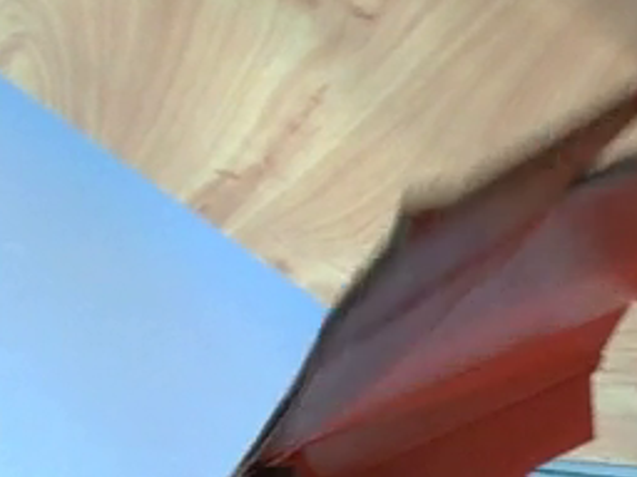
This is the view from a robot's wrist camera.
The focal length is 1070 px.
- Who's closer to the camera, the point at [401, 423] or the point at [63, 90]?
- the point at [401, 423]
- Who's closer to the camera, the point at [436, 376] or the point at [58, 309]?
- the point at [436, 376]
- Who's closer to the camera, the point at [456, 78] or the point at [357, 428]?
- the point at [357, 428]
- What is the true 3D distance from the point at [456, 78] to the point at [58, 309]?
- about 412 mm
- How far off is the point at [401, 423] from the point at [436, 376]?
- about 15 mm
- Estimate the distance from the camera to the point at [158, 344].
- about 676 mm
